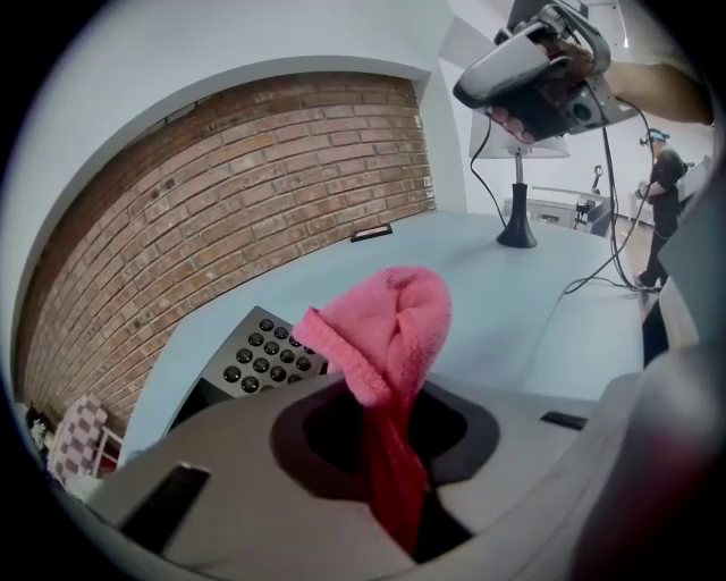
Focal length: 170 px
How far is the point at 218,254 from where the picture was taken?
481 millimetres
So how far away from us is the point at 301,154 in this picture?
492 millimetres
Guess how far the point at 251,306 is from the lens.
384 millimetres
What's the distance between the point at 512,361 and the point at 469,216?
629 millimetres
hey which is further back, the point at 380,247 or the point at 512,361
the point at 380,247
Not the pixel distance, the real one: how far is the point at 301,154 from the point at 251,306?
534 millimetres
